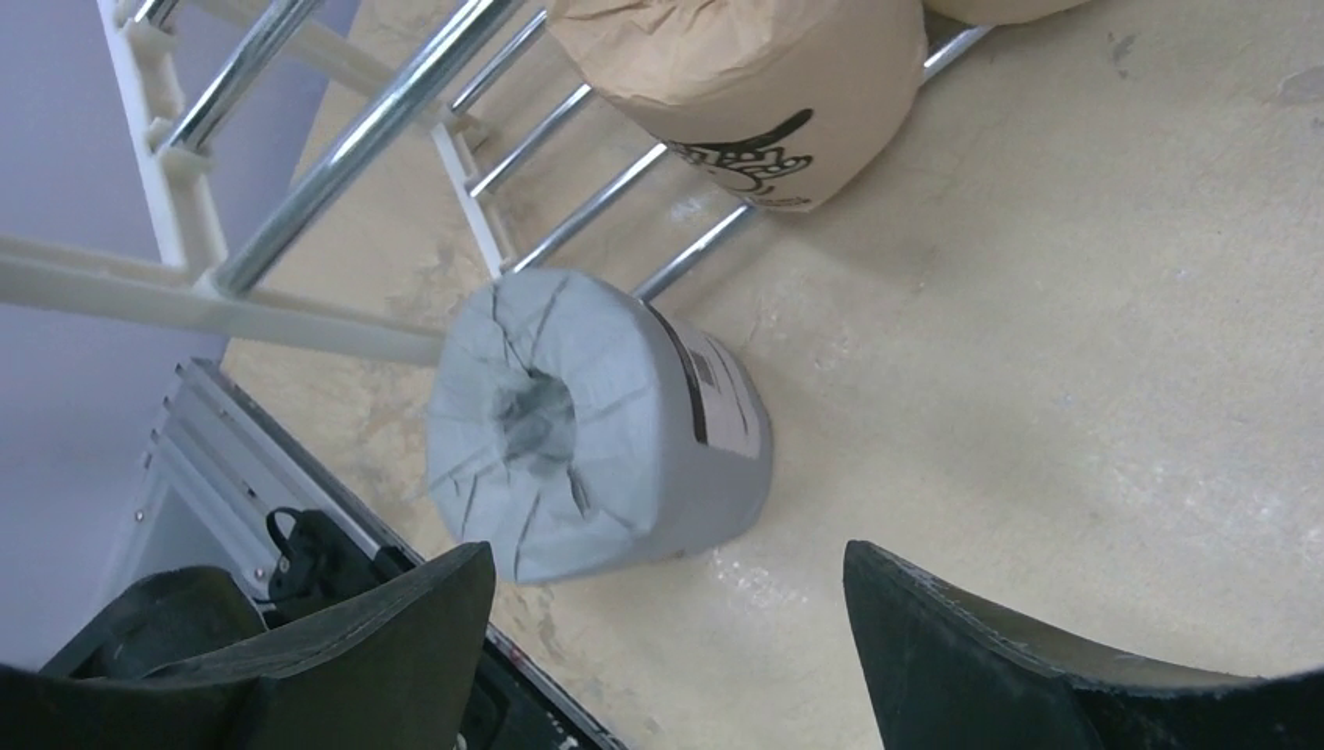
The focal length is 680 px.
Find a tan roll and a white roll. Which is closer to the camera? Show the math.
Tan roll: at (770, 85), depth ≈ 19.7 cm
White roll: at (600, 430), depth ≈ 21.8 cm
Depths: 19.7 < 21.8
Answer: tan roll
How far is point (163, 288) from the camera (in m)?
0.199
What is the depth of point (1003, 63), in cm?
27.9
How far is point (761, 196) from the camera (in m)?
0.264
